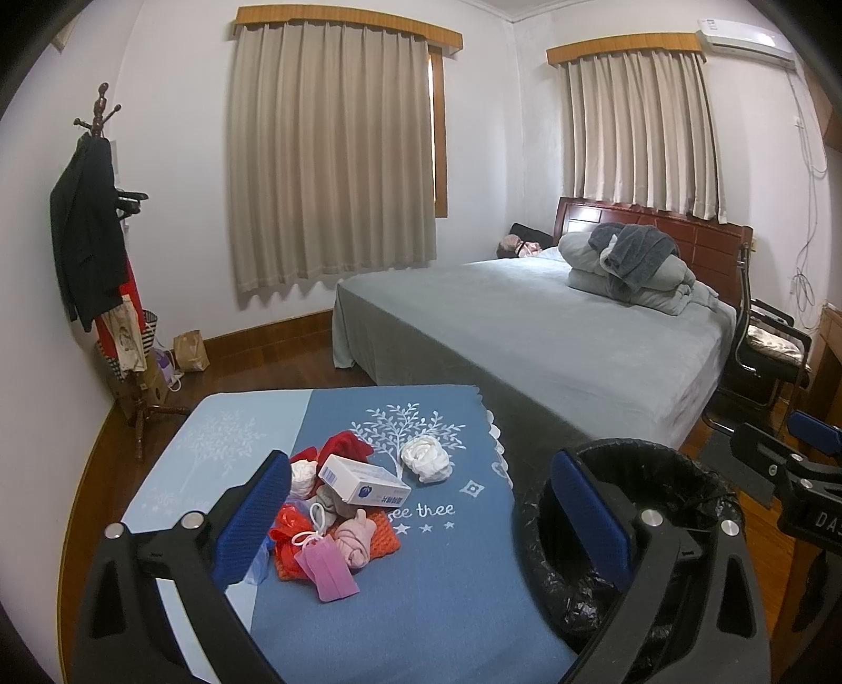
Input: In normalised coordinates running from -1 at the right edge to +1 at the left edge, is the red-orange wrapper's horizontal coordinate positive or negative?
A. positive
B. negative
Output: A. positive
Input: Stretching a string straight from the camera to each, which of the pink mask or the crumpled white wad seen at x=424, y=459 needs more string?
A. the pink mask
B. the crumpled white wad
Output: B. the crumpled white wad
Input: Rotating the picture 90 degrees counterclockwise, which would sit farther left, the pink mask or the crumpled white wad seen at x=424, y=459?
A. the pink mask
B. the crumpled white wad
Output: B. the crumpled white wad
Input: Is the red-orange wrapper closer to the image's right edge than to its left edge?
A. yes
B. no
Output: B. no
